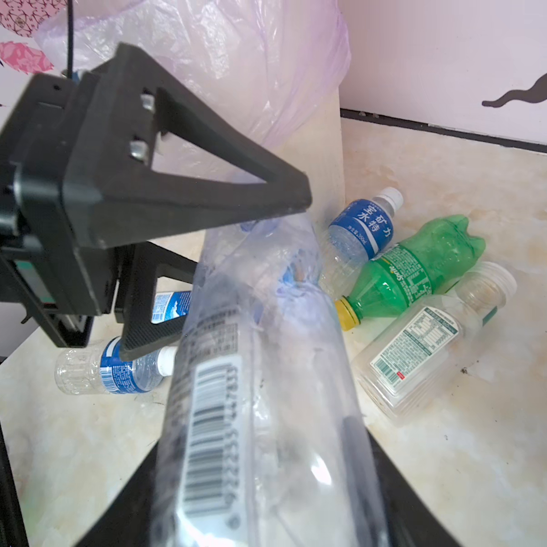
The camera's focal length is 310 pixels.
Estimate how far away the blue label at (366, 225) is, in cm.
35.0
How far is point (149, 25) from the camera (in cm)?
18.9
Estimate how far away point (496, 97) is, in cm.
41.9
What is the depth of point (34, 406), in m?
0.431
